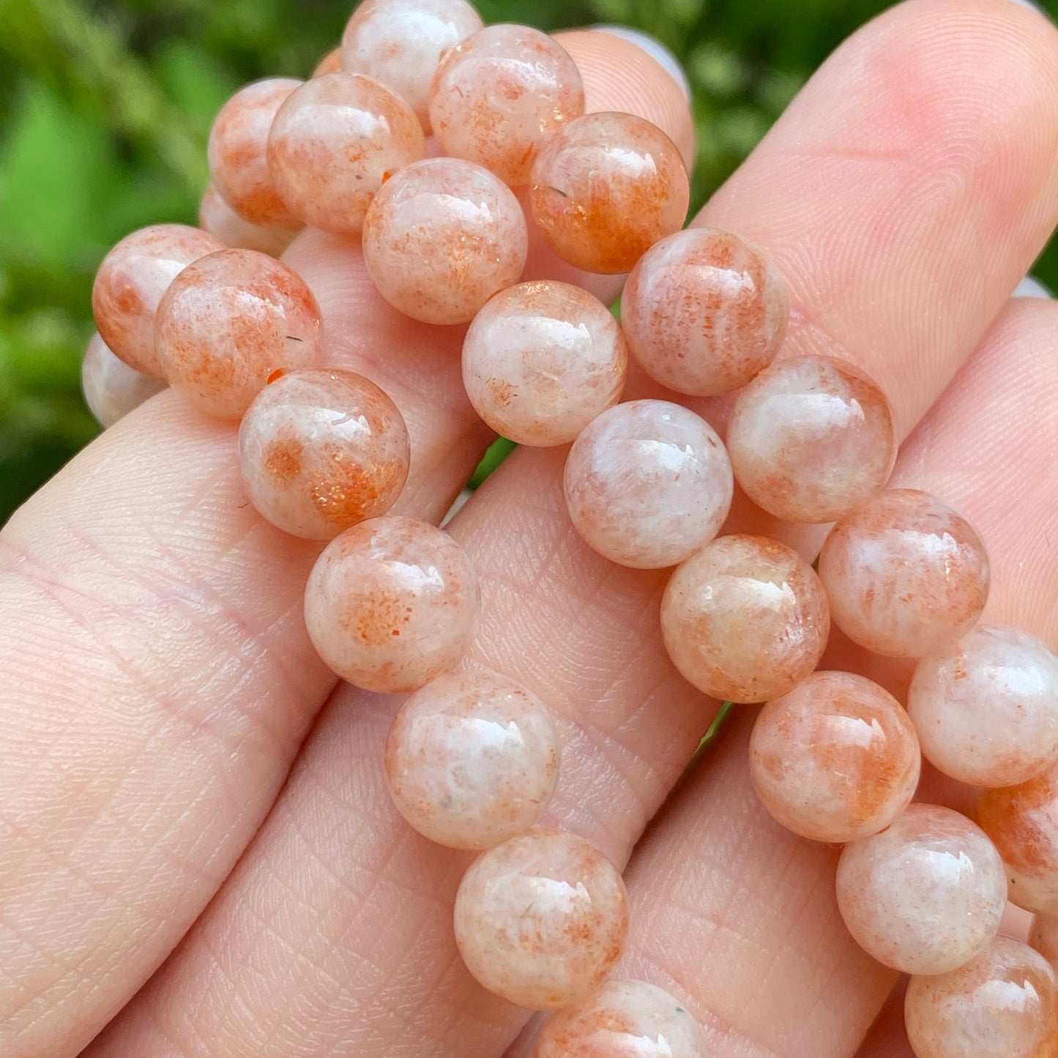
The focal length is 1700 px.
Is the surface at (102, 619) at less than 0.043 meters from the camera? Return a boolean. false
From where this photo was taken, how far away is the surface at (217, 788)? That's 0.104 meters.
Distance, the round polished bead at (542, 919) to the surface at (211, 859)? About 0.022 meters.
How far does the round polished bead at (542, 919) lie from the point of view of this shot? That's 0.096 meters.
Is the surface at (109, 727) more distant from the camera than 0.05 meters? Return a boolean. true
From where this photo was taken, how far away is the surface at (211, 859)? Close to 0.105 meters.
